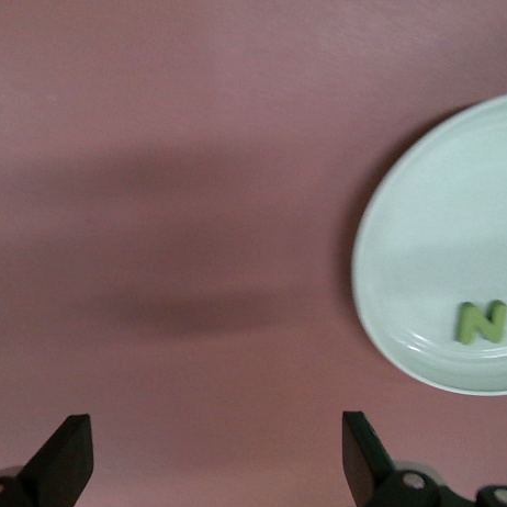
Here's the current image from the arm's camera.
Q: In image terms, is the mint green plate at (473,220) left of the end effector?
(1) Yes (2) No
A: 2
Q: How far must you still advance to be level with the mint green plate?
(1) 0.069 m (2) 0.041 m (3) 0.116 m (4) 0.194 m
A: 3
Q: Is the green letter at (473,320) on the left or right of the gripper as seen in the photo?
(1) left (2) right
A: 2
Q: How far forward must the end effector still travel before its fingertips come level with the green letter at (473,320)?
(1) 0.026 m (2) 0.056 m (3) 0.124 m (4) 0.012 m
A: 3
